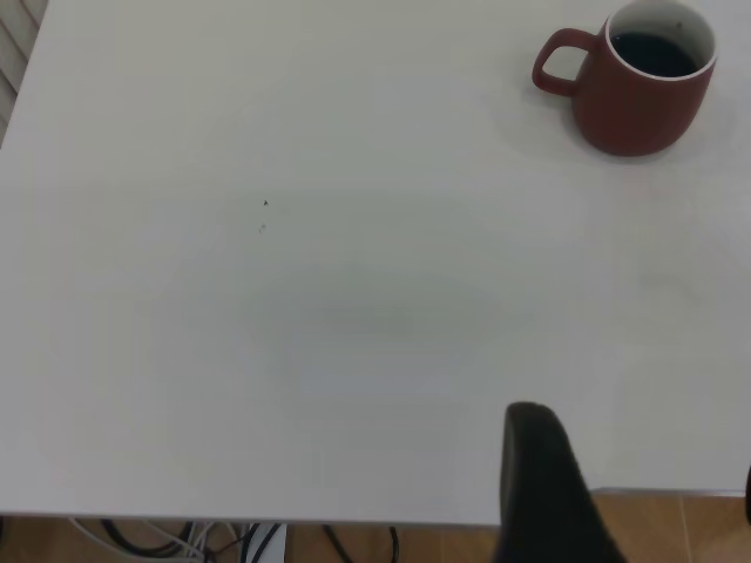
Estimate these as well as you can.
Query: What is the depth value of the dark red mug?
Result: Approximately 51.0cm
